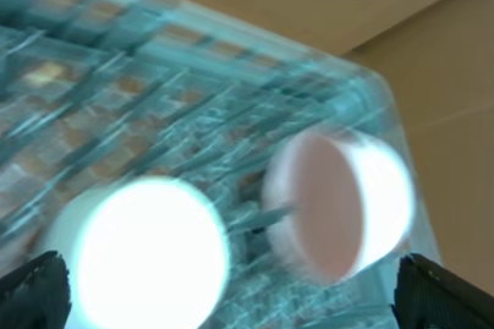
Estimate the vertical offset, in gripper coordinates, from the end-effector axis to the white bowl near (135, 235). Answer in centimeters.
8.0 centimeters down
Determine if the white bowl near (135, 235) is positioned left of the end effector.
yes
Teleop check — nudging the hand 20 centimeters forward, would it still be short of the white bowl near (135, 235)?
no
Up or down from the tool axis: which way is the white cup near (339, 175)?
down
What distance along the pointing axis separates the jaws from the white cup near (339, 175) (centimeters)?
approximately 15.5 centimeters
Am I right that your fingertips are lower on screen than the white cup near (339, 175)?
yes
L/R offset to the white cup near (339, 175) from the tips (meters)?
0.070 meters to the right
